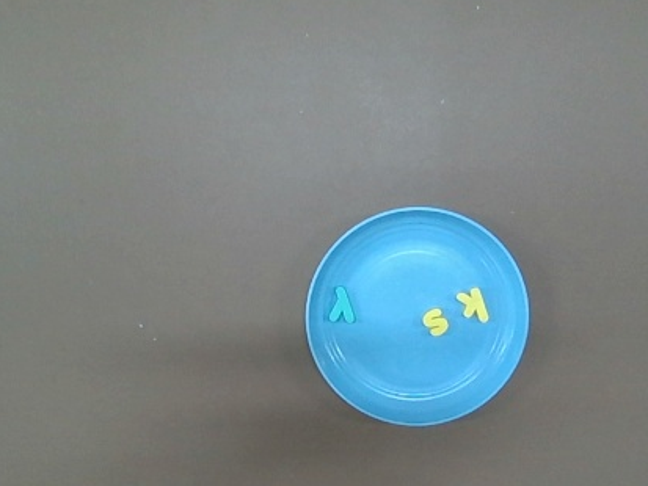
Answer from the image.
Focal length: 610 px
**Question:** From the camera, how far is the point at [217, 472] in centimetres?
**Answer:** 57.5

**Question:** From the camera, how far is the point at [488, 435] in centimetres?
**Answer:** 55.9

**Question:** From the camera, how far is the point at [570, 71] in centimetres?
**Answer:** 53.7

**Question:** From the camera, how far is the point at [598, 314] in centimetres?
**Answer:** 54.7

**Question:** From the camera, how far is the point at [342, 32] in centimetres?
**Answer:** 54.6

